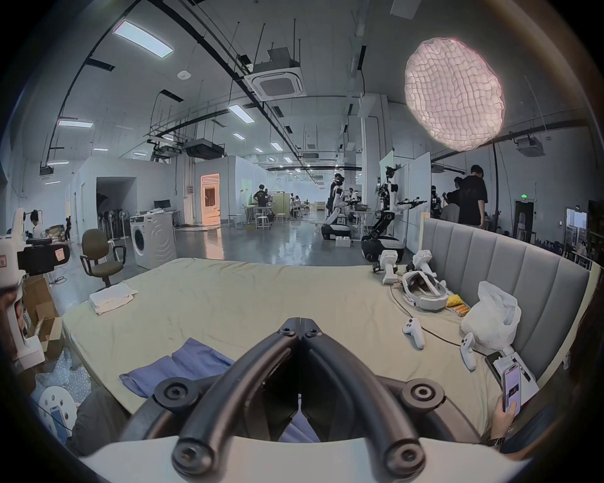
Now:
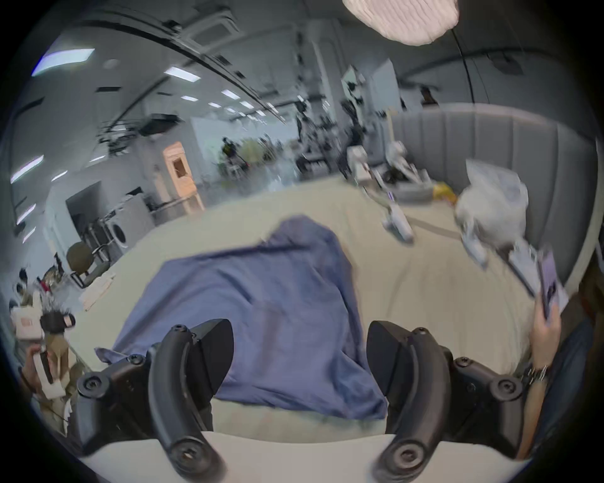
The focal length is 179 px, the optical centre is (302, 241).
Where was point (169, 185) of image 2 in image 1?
[196, 210]
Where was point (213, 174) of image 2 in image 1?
[240, 216]
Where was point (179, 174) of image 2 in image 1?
[208, 203]
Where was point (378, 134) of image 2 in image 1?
[403, 219]
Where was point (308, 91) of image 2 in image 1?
[345, 161]
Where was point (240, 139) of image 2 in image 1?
[273, 190]
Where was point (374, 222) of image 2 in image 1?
[396, 327]
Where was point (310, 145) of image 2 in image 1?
[338, 216]
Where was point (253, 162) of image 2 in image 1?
[280, 215]
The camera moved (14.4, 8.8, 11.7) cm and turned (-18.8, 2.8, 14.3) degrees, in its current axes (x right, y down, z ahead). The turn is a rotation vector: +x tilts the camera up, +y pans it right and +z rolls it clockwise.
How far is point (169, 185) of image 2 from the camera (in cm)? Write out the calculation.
In image 1: (196, 210)
Lens distortion: too large to triangulate
Depth by eye ≈ 593.1 cm
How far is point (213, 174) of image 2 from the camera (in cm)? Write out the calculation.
In image 1: (240, 216)
Lens distortion: too large to triangulate
Depth by eye ≈ 611.9 cm
